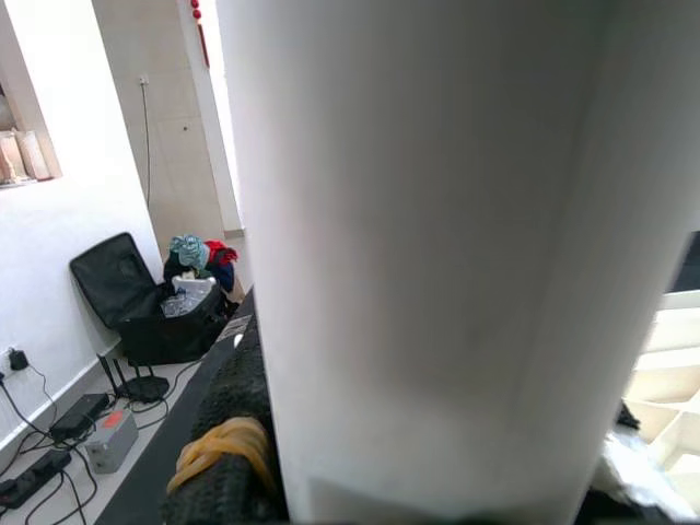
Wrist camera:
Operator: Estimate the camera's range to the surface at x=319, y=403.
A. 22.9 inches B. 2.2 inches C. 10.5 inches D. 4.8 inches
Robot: B
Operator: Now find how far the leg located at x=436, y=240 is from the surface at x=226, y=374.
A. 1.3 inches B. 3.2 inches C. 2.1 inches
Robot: C
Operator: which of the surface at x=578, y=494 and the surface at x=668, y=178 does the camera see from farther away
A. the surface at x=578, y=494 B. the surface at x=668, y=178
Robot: A
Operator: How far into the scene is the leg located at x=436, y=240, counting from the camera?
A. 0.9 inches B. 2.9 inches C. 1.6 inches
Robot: C
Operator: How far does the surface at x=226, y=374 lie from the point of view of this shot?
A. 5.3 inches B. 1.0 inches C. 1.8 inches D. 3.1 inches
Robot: D
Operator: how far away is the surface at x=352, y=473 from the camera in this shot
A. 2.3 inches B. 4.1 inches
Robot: A
